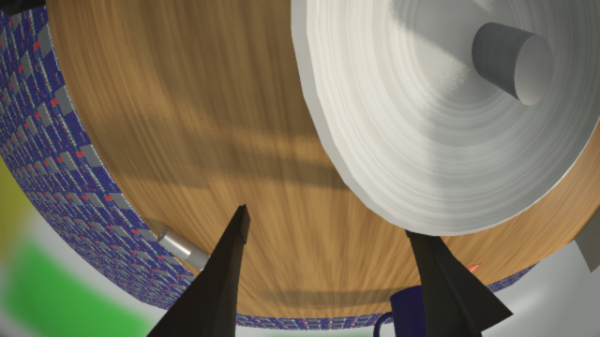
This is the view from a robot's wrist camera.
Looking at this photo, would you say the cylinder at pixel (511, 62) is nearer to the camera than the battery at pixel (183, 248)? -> yes
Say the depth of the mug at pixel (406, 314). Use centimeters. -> Around 22.1 centimeters.
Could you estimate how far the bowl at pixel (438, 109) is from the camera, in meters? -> Approximately 0.088 meters.
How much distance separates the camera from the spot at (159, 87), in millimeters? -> The camera is 90 millimeters from the spot at (159, 87).
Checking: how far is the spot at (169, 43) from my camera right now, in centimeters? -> Roughly 7.7 centimeters.
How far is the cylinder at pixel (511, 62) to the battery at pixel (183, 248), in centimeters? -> ~23.7 centimeters
